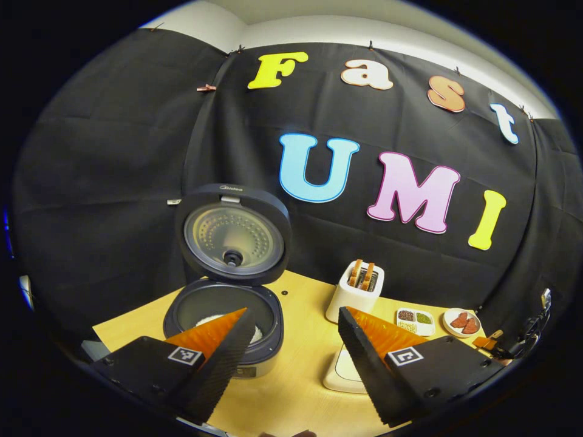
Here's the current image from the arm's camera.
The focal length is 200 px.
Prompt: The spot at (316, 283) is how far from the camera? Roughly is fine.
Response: 743 mm.

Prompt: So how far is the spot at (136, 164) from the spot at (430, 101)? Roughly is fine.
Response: 1305 mm.

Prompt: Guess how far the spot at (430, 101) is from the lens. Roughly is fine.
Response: 512 mm.

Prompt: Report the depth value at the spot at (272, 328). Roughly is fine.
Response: 303 mm.

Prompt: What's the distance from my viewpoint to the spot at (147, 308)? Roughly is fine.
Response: 401 mm.

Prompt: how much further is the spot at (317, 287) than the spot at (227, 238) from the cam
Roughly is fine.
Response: 339 mm.

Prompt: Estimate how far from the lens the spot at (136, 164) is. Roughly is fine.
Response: 614 mm.

